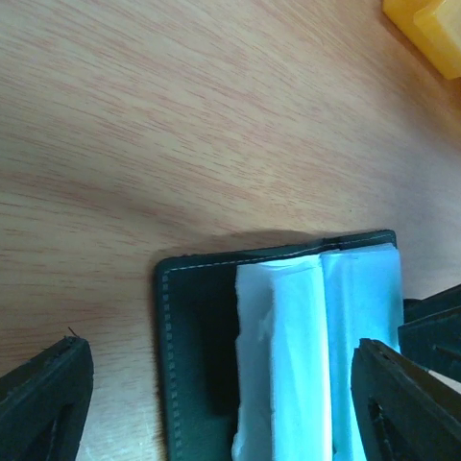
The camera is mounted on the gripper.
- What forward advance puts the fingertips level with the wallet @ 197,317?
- In the gripper's forward direction, the gap from the tips to the wallet @ 197,317 measures 2.6 cm.
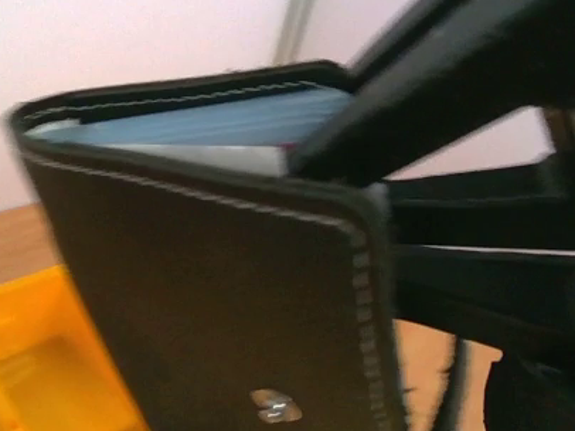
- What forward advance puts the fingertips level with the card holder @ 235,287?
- In the gripper's forward direction, the gap from the tips to the card holder @ 235,287 measures 0.8 cm.
